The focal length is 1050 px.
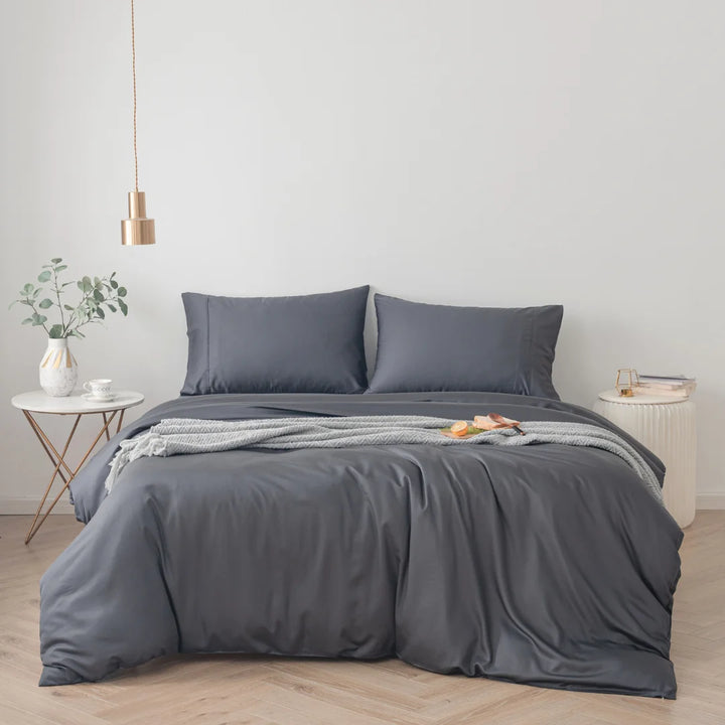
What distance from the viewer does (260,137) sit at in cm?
502

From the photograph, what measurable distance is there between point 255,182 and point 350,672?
2709 millimetres

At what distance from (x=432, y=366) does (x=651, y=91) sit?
169 centimetres

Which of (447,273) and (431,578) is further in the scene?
(447,273)

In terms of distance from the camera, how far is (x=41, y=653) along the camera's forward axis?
3018mm

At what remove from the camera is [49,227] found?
16.5ft

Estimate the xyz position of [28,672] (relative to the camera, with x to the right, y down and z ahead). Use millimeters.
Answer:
(-983, 912, 3078)

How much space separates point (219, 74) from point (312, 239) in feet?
2.95

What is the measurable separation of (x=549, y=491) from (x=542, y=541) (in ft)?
0.51

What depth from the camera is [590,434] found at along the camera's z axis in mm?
3549

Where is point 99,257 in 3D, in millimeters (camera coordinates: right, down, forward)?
(-1276, -510, 5062)

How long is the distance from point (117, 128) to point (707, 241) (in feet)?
9.39

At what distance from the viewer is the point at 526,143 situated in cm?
498

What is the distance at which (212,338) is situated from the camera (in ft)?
15.7

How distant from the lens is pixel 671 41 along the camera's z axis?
488 centimetres

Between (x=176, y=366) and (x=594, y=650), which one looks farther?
(x=176, y=366)

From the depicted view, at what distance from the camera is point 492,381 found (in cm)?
457

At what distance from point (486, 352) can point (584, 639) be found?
1796mm

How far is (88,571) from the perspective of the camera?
3.02m

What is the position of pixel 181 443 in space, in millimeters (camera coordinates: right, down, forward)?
(-582, 261, 3367)
